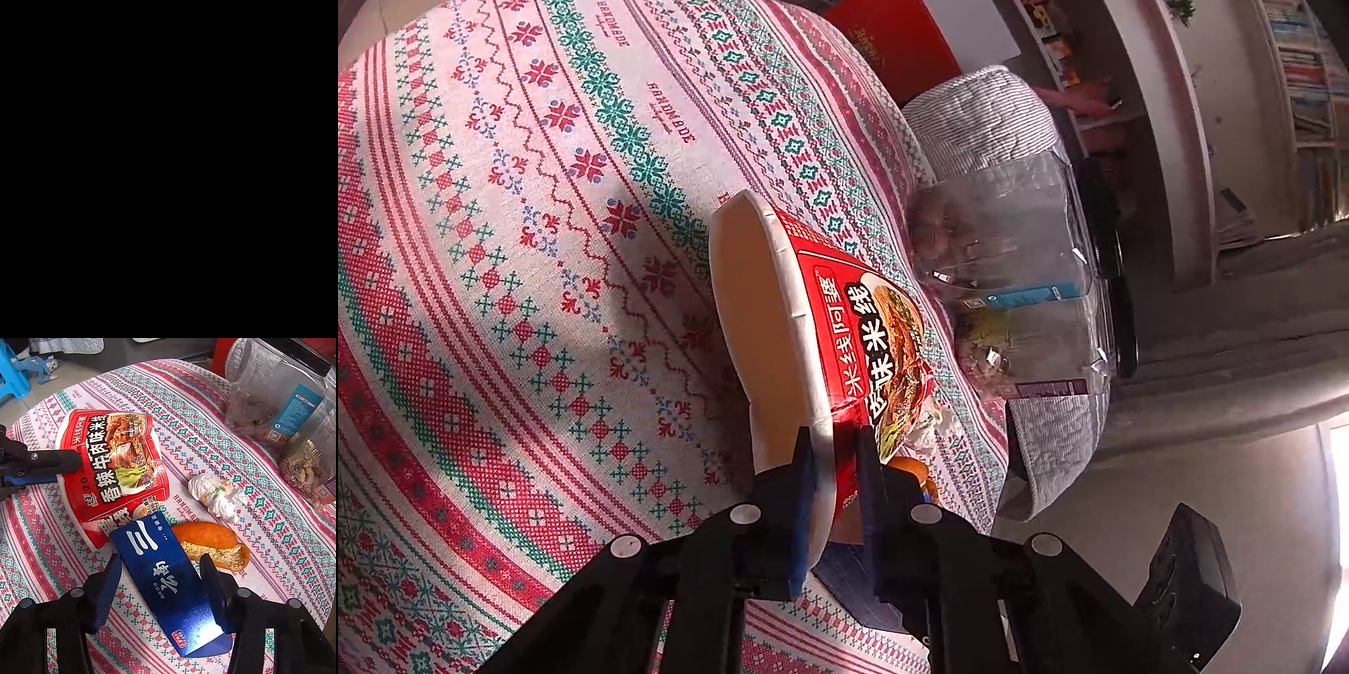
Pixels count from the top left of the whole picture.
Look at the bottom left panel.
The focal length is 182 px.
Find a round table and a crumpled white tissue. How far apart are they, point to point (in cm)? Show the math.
Round table: pixel (305, 565), depth ≈ 15.9 cm
Crumpled white tissue: pixel (217, 495), depth ≈ 16.0 cm
Difference across the image ≈ 14.5 cm
Depth difference = 16.0 − 15.9 = 0.1 cm
Distance = √(difference across the image² + depth difference²) = √(14.5² + 0.1²) = 14.5 cm
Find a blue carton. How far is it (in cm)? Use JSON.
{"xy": [170, 586], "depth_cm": 9.9}
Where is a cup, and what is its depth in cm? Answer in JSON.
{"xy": [114, 462], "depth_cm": 13.8}
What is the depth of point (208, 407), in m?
0.224
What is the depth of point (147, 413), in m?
0.223
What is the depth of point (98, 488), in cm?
13.8
